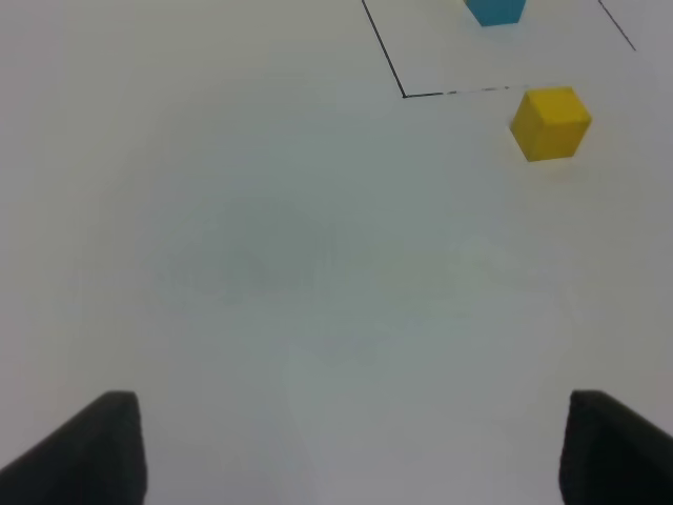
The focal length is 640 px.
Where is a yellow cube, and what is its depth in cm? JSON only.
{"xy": [550, 125], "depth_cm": 47.8}
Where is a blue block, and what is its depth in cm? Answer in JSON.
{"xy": [487, 18], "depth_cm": 61.1}
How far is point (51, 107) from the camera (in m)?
0.499
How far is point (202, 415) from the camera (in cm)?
36.2
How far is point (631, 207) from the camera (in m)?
0.480
